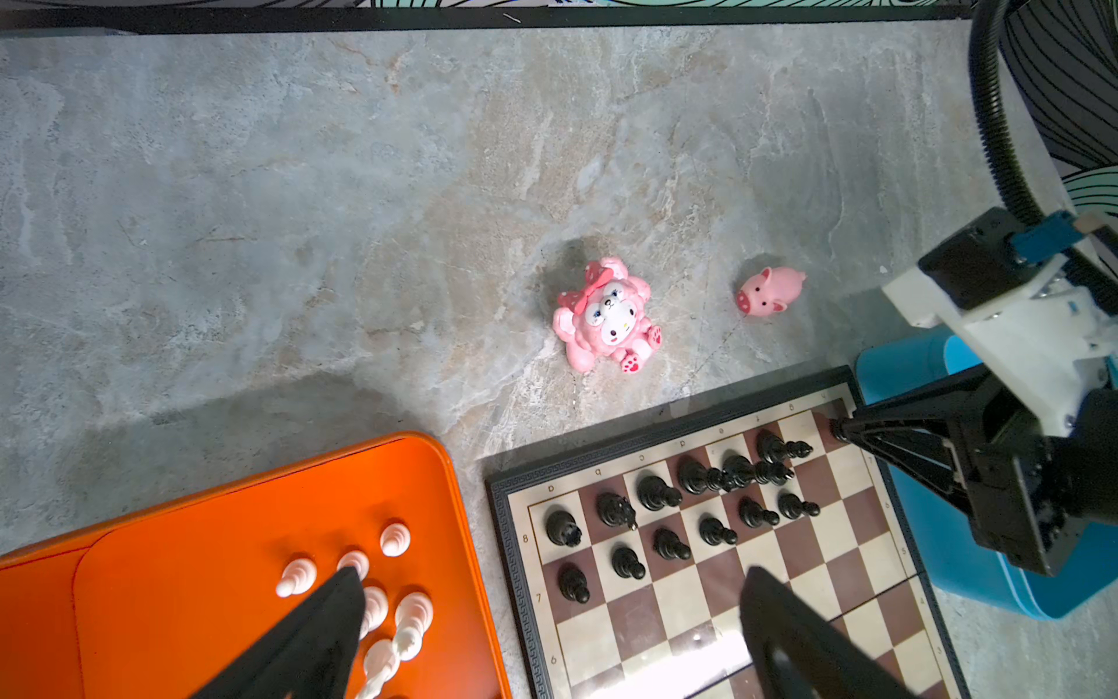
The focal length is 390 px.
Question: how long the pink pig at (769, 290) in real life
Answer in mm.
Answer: I make the pink pig at (769, 290) about 47 mm.

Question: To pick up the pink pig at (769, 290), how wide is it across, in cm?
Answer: Around 3.2 cm, I'd say.

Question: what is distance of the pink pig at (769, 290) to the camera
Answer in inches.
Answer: The depth is 11.4 in.

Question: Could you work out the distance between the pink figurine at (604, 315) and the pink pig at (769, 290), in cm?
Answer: About 14.0 cm apart.

